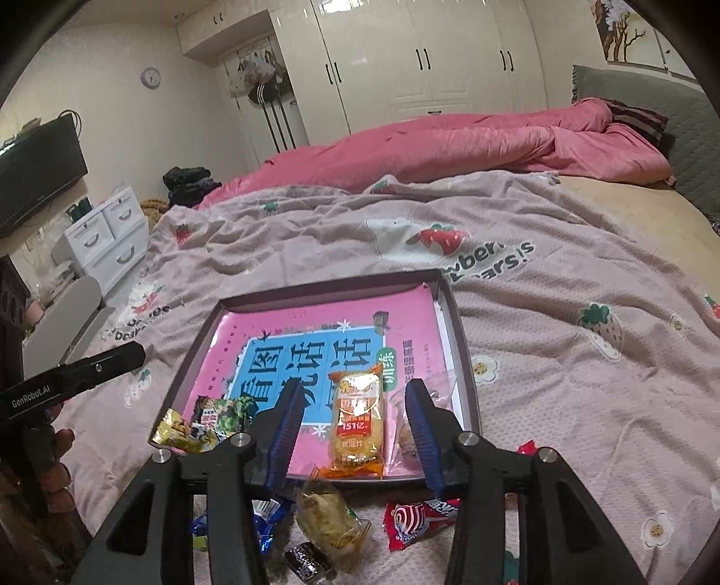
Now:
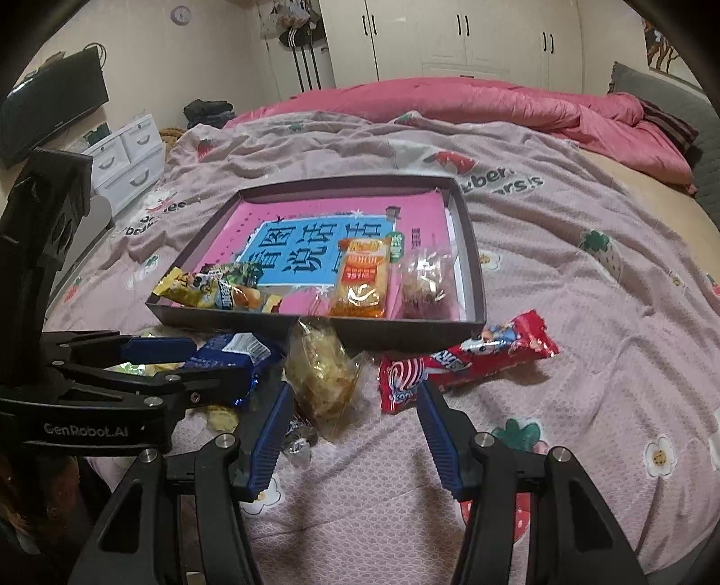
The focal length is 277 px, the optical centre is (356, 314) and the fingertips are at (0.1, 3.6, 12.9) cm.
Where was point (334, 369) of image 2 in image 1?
[342, 529]
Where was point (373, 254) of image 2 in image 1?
[365, 396]
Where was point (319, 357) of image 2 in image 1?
[327, 522]
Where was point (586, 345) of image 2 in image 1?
[586, 451]
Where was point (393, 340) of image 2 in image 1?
[395, 486]
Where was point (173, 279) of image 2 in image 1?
[170, 426]
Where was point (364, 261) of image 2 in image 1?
[357, 406]
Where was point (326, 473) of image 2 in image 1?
out of view
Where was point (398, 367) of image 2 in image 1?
[401, 513]
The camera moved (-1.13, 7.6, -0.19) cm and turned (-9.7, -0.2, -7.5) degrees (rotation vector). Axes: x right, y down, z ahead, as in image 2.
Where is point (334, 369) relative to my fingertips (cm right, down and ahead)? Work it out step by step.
Match in image 1: (342, 529)
Lens distortion: too large to triangulate
Depth ≈ 15.5 cm
Right of the camera = (x − centre x) × depth ÷ focal length = (334 − 356) × 15.5 ÷ 277 = -1.2 cm
Down from the camera = (y − centre y) × depth ÷ focal length = (369 − 314) × 15.5 ÷ 277 = 3.1 cm
From the fingertips = (right, down, depth) − fingertips = (-1.2, 3.1, 15.5) − (0.1, 3.6, 12.9) = (-1.3, -0.5, 2.6) cm
Would the fingertips close on that exact spot? no
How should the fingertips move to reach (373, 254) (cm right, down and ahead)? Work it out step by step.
Match in image 1: (365, 396)
Lens distortion: small
Corrected for the turn = (365, 396) rotated by (9.7, 0.2, 7.5) degrees = (358, 348)
Disparity in y = 348 − 254 = 94 px
Pixels from centre = 348 − 314 = 34 px
Depth = (focal length × move down − pixels from centre × move ahead) ÷ disparity = (277 × 7.6 − 34 × (-0.19)) ÷ 94 = (2105.2 − (-6.46)) ÷ 94 = 2111.66 ÷ 94 = 22.5 cm
Right of the camera = (x − centre x) × depth ÷ focal length = (373 − 356) × 22.5 ÷ 277 = 1.4 cm
Down from the camera = (y − centre y) × depth ÷ focal length = (254 − 314) × 22.5 ÷ 277 = -4.9 cm
From the fingertips = (right, down, depth) − fingertips = (1.4, -4.9, 22.5) − (0.1, 3.6, 12.9) = (1.3, -8.5, 9.6) cm
Would the fingertips close on that exact spot? no
